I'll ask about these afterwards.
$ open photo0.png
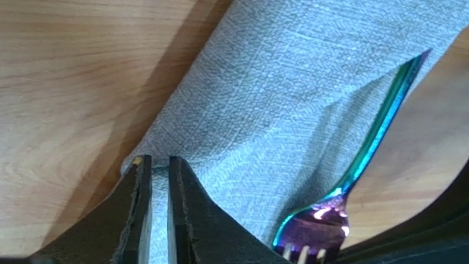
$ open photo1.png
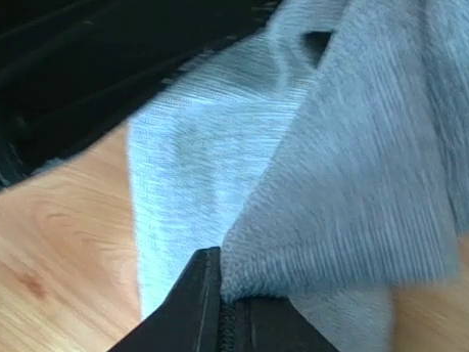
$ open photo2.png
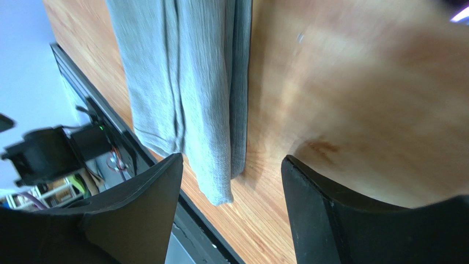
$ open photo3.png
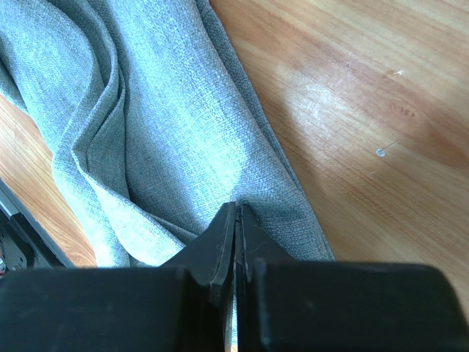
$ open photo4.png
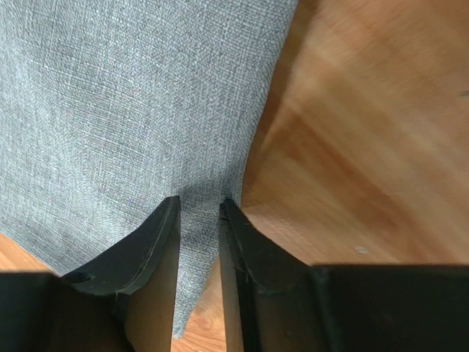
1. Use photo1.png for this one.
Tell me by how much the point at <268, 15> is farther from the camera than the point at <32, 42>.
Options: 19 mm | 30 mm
30 mm
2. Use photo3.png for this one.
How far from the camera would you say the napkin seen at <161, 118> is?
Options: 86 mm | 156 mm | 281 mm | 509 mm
156 mm
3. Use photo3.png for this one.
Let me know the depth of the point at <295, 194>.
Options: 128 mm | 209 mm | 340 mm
128 mm
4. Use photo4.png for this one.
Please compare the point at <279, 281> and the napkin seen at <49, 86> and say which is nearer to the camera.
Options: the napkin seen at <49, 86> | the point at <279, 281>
the point at <279, 281>
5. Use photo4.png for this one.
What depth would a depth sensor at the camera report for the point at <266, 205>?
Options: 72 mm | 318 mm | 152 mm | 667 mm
152 mm
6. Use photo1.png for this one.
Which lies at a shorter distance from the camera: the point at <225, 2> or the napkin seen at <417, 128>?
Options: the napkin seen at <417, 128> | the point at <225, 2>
the napkin seen at <417, 128>
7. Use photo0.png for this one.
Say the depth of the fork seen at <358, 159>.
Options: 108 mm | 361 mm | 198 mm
198 mm
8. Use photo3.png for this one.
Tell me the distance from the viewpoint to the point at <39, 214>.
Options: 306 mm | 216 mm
306 mm
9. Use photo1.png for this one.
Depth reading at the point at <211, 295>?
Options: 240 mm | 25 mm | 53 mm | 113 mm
113 mm
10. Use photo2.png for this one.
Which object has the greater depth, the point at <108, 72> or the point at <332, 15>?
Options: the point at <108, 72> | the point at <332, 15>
the point at <108, 72>
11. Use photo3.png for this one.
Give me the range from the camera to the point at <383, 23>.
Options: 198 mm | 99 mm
99 mm
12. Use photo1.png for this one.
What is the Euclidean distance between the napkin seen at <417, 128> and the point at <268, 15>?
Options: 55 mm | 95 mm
55 mm
